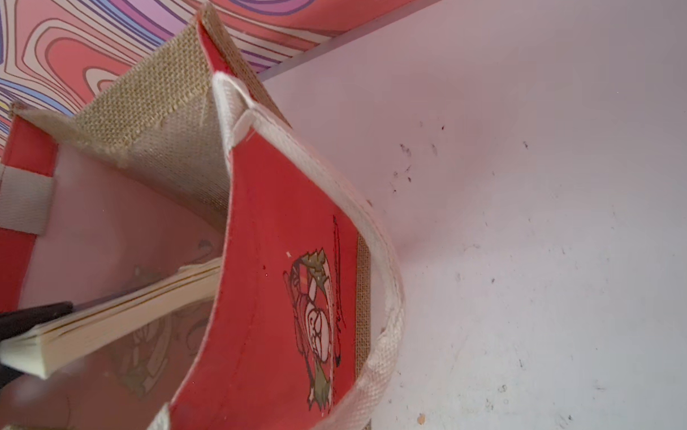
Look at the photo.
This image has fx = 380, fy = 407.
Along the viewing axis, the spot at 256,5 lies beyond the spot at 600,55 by 0.12 m.
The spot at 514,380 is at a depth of 0.29 m.
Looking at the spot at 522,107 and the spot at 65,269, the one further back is the spot at 522,107.
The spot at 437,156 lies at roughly 0.38 m from the camera.
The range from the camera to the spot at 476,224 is 0.34 m.
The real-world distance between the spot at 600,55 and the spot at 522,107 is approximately 0.07 m.
